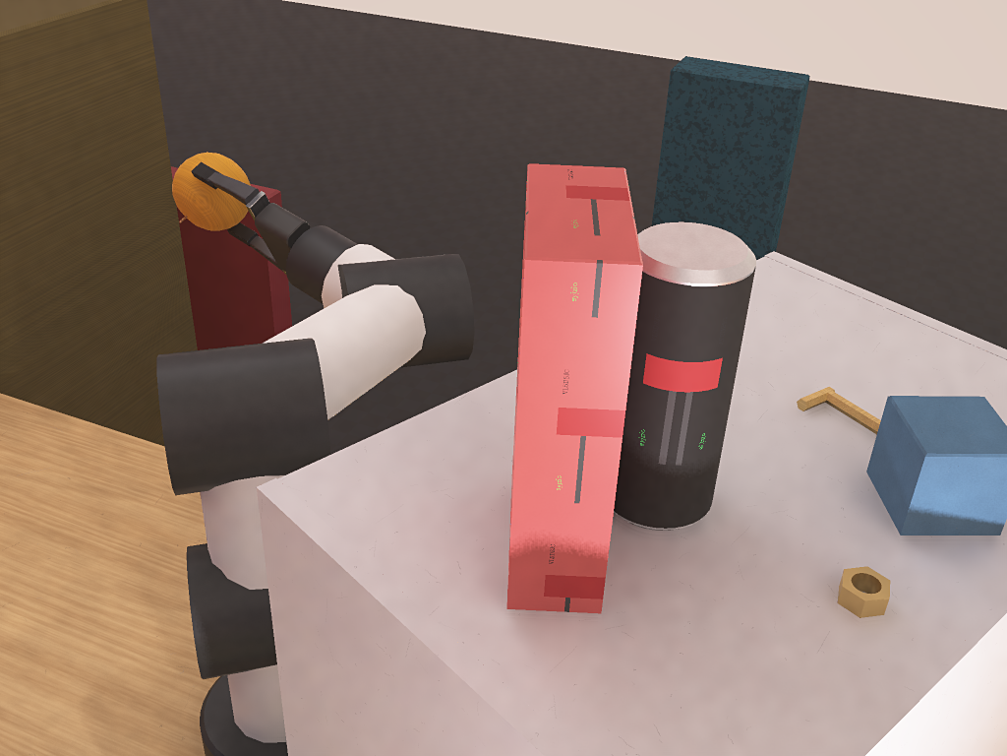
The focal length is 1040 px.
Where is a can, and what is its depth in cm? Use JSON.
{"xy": [681, 372], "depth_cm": 43.0}
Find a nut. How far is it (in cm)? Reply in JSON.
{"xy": [867, 585], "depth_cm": 45.0}
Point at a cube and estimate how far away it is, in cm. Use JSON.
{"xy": [941, 466], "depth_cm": 46.1}
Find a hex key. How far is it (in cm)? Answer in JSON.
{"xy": [841, 407], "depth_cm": 56.5}
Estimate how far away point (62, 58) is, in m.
1.379
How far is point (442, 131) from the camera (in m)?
4.017
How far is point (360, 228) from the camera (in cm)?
325.5
